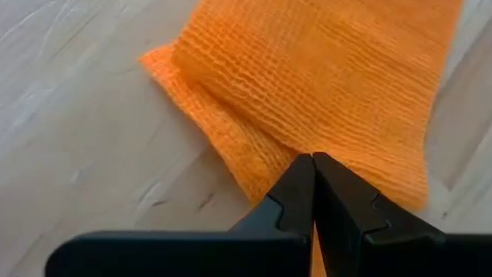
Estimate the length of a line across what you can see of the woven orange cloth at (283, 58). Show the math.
Actual size ≈ 12.0 cm
Opposite edges: (149, 52), (442, 66)
Size in the image = √((442 − 149)² + (66 − 52)²) = 293 px
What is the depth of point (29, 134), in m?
0.101
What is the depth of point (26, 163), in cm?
10.0
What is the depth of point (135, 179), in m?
0.108
